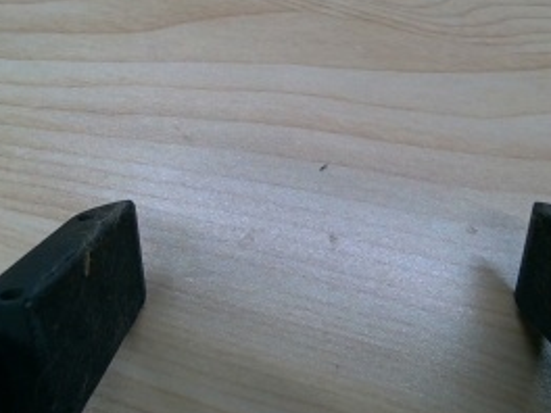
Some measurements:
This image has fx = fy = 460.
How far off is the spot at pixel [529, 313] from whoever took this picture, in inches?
Maybe 3.6 inches.
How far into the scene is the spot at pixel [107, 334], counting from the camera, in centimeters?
Roughly 7.6 centimeters from the viewpoint.
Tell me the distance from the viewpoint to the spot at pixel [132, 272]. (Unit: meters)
Depth: 0.086 meters.
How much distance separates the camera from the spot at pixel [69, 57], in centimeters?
Depth: 13.4 centimeters.
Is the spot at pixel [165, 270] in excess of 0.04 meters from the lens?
Yes.
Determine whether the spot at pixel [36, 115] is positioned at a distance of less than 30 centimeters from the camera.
Yes.
